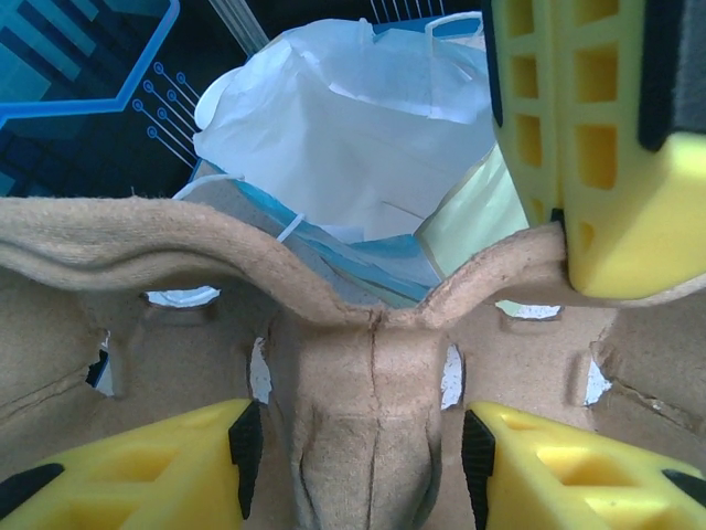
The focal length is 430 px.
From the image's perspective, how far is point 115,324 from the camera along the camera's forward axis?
0.380 feet

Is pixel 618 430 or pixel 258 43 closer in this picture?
pixel 618 430

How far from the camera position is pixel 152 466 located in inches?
2.80

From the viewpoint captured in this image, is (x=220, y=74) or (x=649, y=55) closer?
(x=649, y=55)

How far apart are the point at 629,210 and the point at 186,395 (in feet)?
0.374

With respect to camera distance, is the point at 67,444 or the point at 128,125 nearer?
the point at 67,444

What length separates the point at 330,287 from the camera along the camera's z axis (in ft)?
0.255

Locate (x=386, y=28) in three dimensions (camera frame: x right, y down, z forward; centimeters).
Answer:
(5.6, -38.9, 70.4)

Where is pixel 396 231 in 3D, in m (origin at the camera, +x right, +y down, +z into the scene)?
(0.053, -0.040, 0.525)

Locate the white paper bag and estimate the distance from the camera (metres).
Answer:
(341,120), 0.390 metres

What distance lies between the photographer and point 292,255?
77mm

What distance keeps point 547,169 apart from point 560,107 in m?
0.012

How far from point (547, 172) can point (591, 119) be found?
1.6 cm

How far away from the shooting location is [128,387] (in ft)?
0.398

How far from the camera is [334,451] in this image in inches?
3.21

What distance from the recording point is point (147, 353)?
11.9 cm

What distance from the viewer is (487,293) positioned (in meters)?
0.078

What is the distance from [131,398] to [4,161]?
0.535 m
